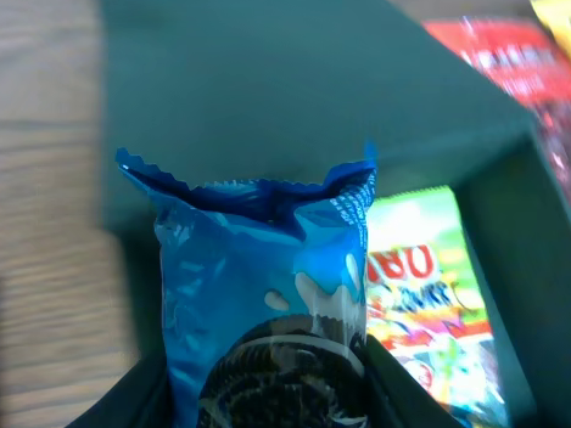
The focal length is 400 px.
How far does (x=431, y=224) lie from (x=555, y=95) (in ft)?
0.393

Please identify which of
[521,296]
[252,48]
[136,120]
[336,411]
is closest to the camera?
[336,411]

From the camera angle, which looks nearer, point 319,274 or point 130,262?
point 319,274

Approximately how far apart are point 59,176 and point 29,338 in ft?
0.313

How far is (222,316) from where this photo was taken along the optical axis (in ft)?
0.226

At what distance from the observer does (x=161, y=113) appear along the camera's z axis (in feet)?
0.662

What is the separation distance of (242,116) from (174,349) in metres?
0.146

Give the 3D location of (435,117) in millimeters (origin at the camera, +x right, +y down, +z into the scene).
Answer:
(71, -46, 191)

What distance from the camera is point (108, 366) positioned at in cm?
21.0

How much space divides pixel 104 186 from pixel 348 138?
0.151 metres

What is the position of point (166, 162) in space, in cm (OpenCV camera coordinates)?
(-5.4, -2.3, 17.7)

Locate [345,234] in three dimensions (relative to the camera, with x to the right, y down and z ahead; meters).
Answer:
(0.011, 0.004, 0.076)

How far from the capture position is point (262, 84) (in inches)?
8.49

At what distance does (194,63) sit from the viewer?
0.769 ft

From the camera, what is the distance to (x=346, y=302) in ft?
0.237

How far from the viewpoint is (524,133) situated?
0.187m

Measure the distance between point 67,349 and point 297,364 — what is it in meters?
0.196

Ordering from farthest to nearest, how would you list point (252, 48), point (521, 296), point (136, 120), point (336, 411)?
point (252, 48)
point (521, 296)
point (136, 120)
point (336, 411)

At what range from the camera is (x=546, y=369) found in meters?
0.214

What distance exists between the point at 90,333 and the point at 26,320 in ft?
0.121

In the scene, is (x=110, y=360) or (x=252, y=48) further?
(x=252, y=48)

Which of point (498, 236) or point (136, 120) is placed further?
point (498, 236)

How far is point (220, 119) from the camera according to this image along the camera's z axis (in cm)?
19.7
